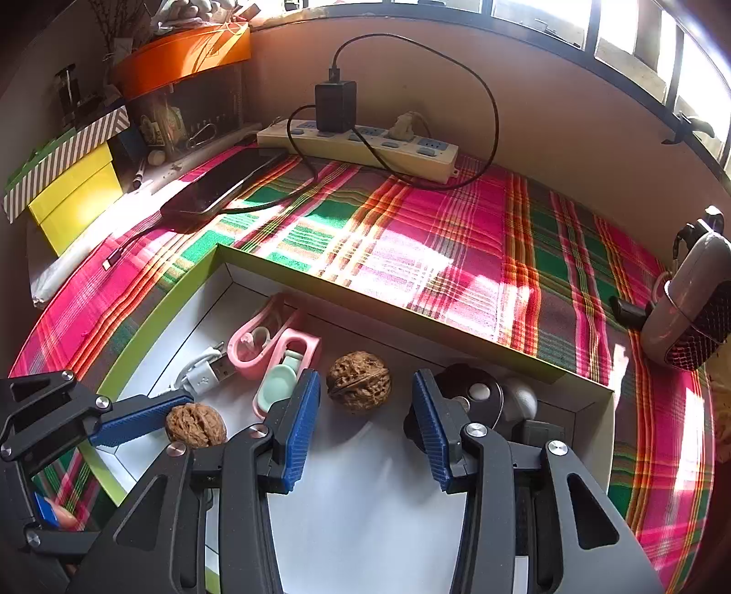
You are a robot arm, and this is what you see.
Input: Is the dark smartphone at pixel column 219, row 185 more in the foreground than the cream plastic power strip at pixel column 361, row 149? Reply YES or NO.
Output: YES
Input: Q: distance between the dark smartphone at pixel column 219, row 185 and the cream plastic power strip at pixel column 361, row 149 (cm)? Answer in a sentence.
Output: In the real scene, the dark smartphone at pixel column 219, row 185 and the cream plastic power strip at pixel column 361, row 149 are separated by 15.6 centimetres, point to point.
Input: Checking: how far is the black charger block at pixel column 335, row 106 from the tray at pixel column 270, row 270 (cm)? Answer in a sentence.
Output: The actual distance between the black charger block at pixel column 335, row 106 and the tray at pixel column 270, row 270 is close to 24.9 centimetres.
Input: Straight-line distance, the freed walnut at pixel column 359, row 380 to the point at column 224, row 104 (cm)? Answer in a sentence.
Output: The straight-line distance between the freed walnut at pixel column 359, row 380 and the point at column 224, row 104 is 50.4 centimetres.
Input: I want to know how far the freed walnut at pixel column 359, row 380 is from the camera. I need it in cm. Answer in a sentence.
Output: The freed walnut at pixel column 359, row 380 sits 11.5 centimetres from the camera.
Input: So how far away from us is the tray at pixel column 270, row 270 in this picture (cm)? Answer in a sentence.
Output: The tray at pixel column 270, row 270 is at a depth of 14.5 centimetres.
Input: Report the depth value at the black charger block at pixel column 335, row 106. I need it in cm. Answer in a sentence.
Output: The estimated depth of the black charger block at pixel column 335, row 106 from the camera is 26.9 centimetres.
